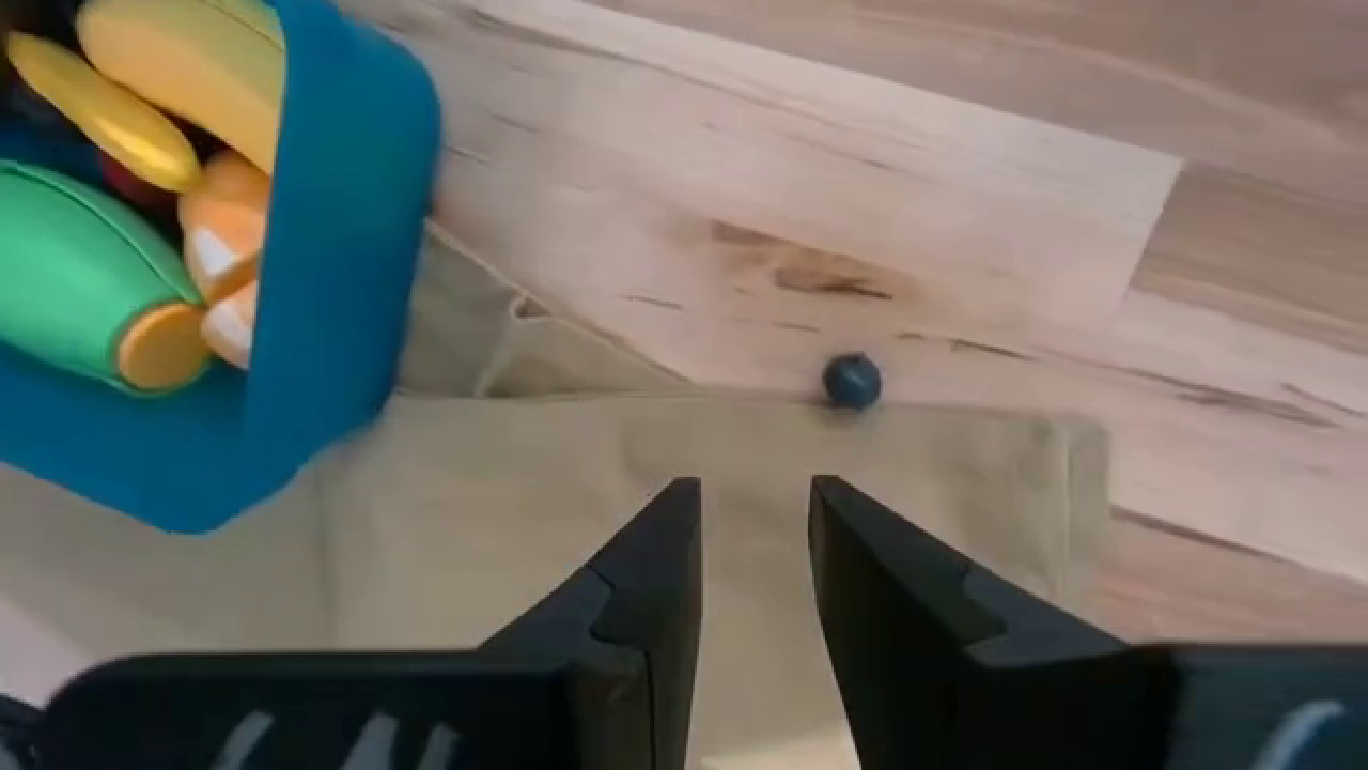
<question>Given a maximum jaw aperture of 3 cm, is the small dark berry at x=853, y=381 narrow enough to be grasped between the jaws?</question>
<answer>yes</answer>
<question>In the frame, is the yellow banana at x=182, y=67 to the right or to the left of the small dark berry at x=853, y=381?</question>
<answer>left</answer>
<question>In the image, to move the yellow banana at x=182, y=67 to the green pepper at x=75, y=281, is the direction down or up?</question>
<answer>down</answer>
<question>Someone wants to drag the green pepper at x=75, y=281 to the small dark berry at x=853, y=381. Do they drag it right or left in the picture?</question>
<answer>right</answer>
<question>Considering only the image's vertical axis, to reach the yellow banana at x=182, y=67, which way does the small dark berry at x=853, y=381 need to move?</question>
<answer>up</answer>
